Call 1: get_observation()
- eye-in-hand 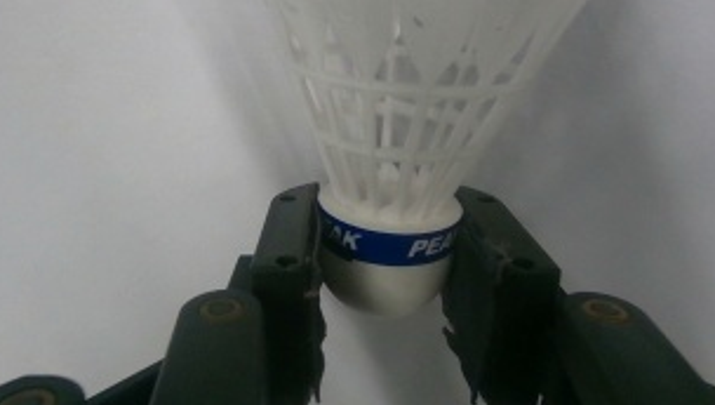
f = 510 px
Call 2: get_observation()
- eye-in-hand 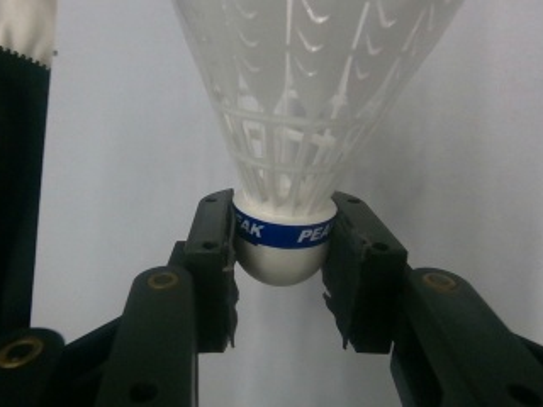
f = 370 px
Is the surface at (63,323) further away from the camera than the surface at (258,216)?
yes
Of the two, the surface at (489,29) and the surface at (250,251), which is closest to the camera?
surface at (250,251)
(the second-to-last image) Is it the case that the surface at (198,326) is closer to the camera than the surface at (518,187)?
yes
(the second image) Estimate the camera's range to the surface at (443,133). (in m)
0.160
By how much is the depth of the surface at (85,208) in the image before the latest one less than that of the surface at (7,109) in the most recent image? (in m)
0.054
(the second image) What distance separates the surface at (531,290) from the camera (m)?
0.158
